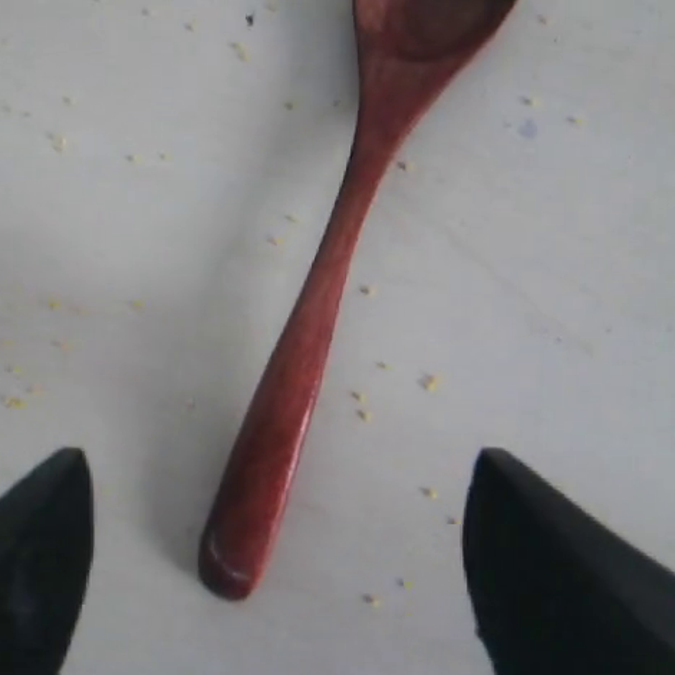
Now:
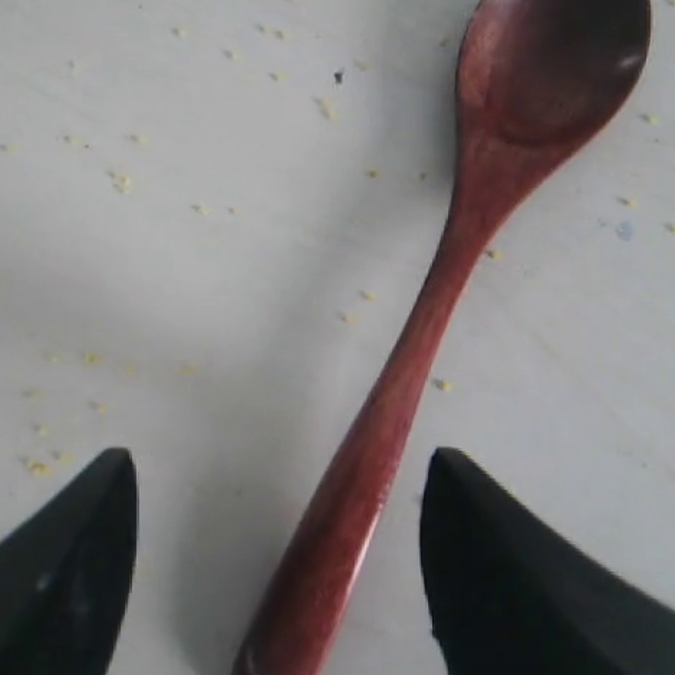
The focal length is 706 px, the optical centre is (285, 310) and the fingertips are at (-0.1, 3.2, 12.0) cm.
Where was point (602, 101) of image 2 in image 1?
[494, 9]
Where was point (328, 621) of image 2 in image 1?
[273, 501]
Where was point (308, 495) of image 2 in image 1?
[248, 400]
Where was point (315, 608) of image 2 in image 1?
[260, 491]
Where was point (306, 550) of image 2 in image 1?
[248, 444]
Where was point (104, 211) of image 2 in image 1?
[46, 172]
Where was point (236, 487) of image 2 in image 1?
[189, 402]
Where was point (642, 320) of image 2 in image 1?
[548, 210]
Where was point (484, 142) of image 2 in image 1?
[384, 64]
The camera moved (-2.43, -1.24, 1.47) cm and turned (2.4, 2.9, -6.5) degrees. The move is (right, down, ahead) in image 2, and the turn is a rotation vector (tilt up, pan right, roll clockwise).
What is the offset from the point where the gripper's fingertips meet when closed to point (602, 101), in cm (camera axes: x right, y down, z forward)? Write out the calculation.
In image 1: (494, 9)
Lens distortion: small
With the camera's turn undone = (494, 9) rotated by (-2.4, -2.9, 6.5) degrees = (483, 70)
Disparity in x = 483 - 602 = -119 px
Pixels from centre = 483 - 285 = 198 px
Depth = (focal length * move right - pixels from centre * move ahead) / disparity = (706 * (-2.43) - 198 * 1.47) / (-119) = (-1715.58 - 291.06) / (-119) = -2006.64 / (-119) = 16.9 cm
Right of the camera = (x - centre x) * depth / focal length = (602 - 285) * 16.9 / 706 = 7.6 cm
Down from the camera = (y - centre y) * depth / focal length = (101 - 310) * 16.9 / 706 = -5.0 cm
From the fingertips = (right, down, depth) - fingertips = (7.6, -5.0, 16.9) - (-0.1, 3.2, 12.0) = (7.7, -8.2, 4.9) cm
Between the fingers? no
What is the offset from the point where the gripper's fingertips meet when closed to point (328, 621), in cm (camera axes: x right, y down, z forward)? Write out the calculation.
In image 1: (273, 501)
Lens distortion: small
With the camera's turn undone = (273, 501) rotated by (-2.4, -2.9, 6.5) degrees = (213, 529)
Disparity in x = 213 - 328 = -115 px
Pixels from centre = 213 - 285 = -72 px
Depth = (focal length * move right - pixels from centre * move ahead) / disparity = (706 * (-2.43) - (-72) * 1.47) / (-115) = (-1715.58 - (-105.84)) / (-115) = -1609.74 / (-115) = 14.0 cm
Right of the camera = (x - centre x) * depth / focal length = (328 - 285) * 14.0 / 706 = 0.9 cm
Down from the camera = (y - centre y) * depth / focal length = (621 - 310) * 14.0 / 706 = 6.2 cm
From the fingertips = (right, down, depth) - fingertips = (0.9, 6.2, 14.0) - (-0.1, 3.2, 12.0) = (1.0, 3.0, 2.0) cm
Between the fingers? no
